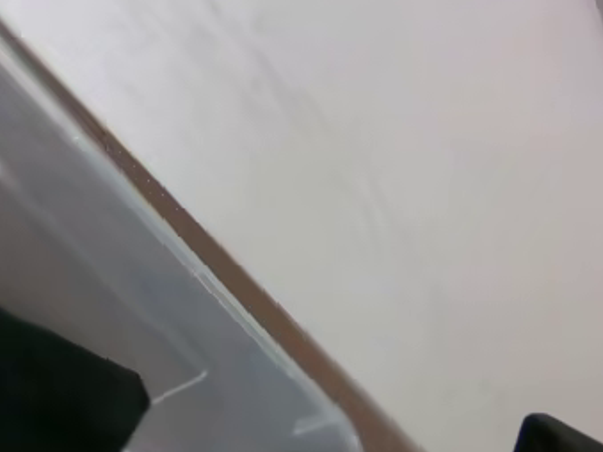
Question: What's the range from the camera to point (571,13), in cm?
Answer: Somewhere near 42.9 cm.

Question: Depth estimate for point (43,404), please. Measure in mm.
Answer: About 254 mm from the camera.

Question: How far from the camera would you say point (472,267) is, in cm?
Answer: Close to 58.2 cm.

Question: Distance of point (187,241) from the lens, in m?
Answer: I'd estimate 0.515 m.

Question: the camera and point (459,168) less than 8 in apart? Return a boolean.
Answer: false

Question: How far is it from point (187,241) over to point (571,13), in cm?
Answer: Straight line: 34.0 cm.

